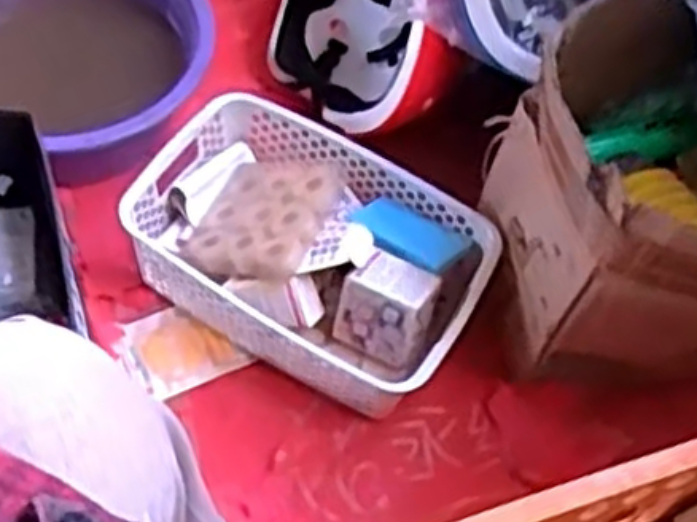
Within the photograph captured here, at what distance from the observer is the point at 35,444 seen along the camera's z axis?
1.164 ft

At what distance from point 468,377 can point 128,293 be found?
31.2 cm

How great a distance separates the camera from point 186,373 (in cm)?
90.2

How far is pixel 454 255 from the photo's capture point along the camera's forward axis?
922 millimetres

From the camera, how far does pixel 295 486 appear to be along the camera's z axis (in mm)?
855

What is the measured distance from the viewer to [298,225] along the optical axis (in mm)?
895

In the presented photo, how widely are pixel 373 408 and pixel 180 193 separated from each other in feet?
0.850

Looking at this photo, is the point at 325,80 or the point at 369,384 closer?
the point at 369,384

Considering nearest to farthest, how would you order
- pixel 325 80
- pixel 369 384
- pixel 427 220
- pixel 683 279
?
1. pixel 683 279
2. pixel 369 384
3. pixel 427 220
4. pixel 325 80

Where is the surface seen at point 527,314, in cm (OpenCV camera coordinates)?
(14.6, 4.4, 86.7)

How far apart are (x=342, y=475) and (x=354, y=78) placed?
17.25 inches

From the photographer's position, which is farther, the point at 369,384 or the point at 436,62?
the point at 436,62

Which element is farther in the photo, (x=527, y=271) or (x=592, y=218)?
(x=527, y=271)

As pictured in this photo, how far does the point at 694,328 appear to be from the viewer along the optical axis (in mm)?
792

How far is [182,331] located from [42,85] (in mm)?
334

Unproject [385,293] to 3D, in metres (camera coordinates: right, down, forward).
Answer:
(0.030, 0.026, 0.852)

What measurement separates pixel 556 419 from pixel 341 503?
205mm

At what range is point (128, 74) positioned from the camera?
1.096 m

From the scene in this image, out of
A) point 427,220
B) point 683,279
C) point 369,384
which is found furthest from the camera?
point 427,220

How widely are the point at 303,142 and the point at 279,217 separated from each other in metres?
0.100

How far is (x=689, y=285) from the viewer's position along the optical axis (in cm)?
74.5

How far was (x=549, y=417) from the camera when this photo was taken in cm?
91.6

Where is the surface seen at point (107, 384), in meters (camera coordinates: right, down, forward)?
(-0.092, 0.047, 0.397)
